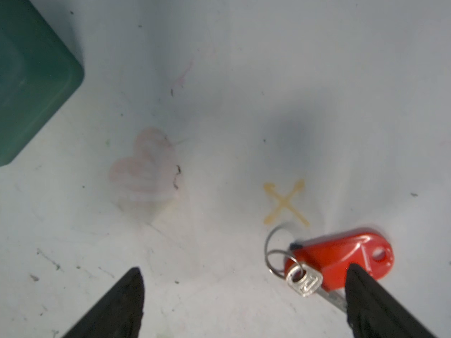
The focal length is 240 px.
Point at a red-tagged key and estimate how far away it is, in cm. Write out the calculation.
Position in the image: (331, 254)
Edges: (313, 267), (392, 249)
Span in the image = √((392 − 313)² + (267 − 249)²) = 81 px
Physical span ≈ 3.6 cm
Depth = focal length × physical span / span in the image = 240 × 3.6 / 81 = 10.7 cm
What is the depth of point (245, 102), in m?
0.107
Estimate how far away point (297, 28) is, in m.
0.100
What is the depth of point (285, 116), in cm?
10.6
